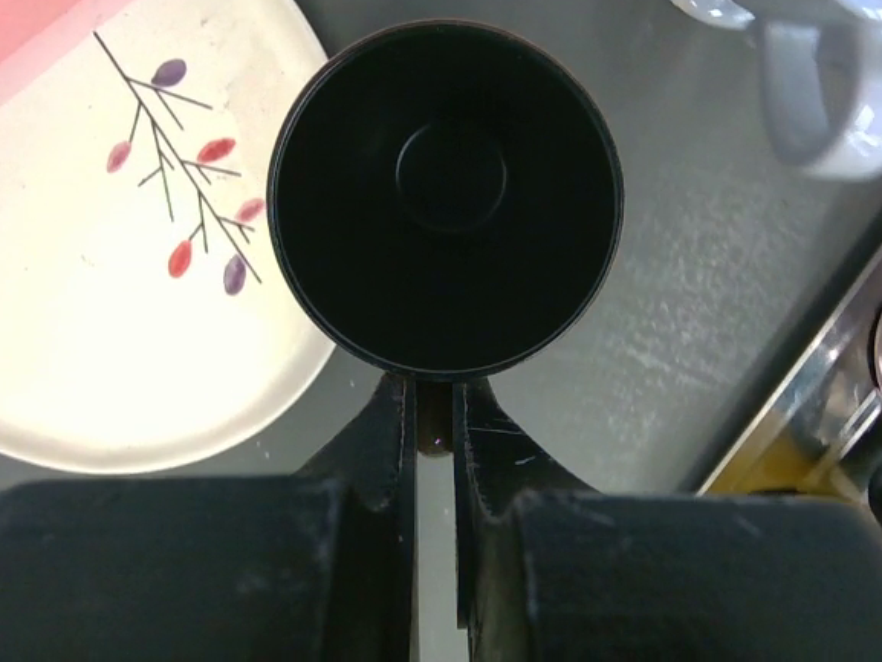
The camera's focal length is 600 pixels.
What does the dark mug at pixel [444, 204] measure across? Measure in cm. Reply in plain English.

The width of the dark mug at pixel [444, 204] is 6.6 centimeters.

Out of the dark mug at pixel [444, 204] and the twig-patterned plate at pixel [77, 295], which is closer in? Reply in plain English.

Of the dark mug at pixel [444, 204] and the twig-patterned plate at pixel [77, 295], the camera is closer to the dark mug.

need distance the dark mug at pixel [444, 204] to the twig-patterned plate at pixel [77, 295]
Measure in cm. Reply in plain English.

The distance from the dark mug at pixel [444, 204] to the twig-patterned plate at pixel [77, 295] is 14.4 centimeters.

